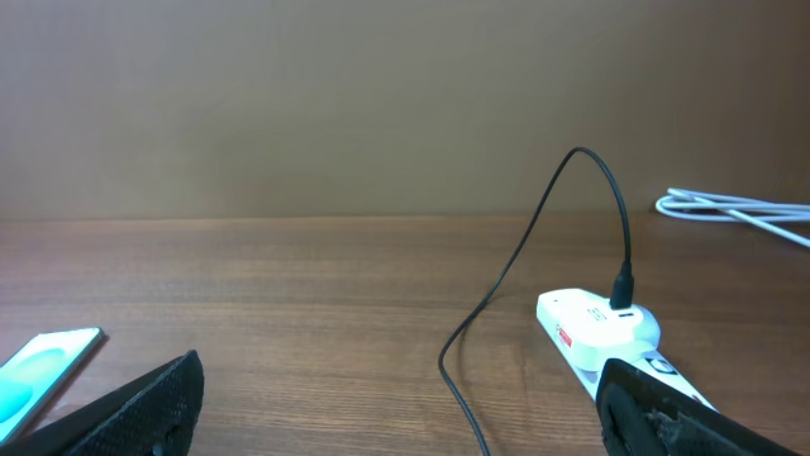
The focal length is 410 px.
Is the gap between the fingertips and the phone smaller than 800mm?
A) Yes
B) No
A
